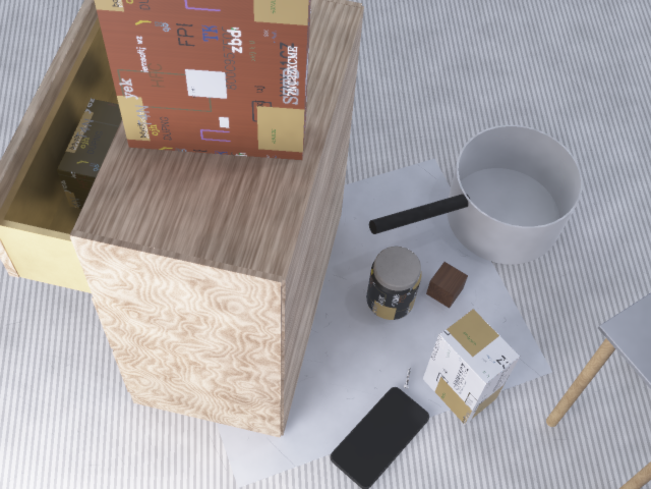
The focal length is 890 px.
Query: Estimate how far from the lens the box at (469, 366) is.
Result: roughly 3.9 ft
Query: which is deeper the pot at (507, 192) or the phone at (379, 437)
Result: the pot
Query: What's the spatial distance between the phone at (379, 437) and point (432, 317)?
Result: roughly 0.7 ft
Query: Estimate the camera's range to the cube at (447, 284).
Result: roughly 4.5 ft
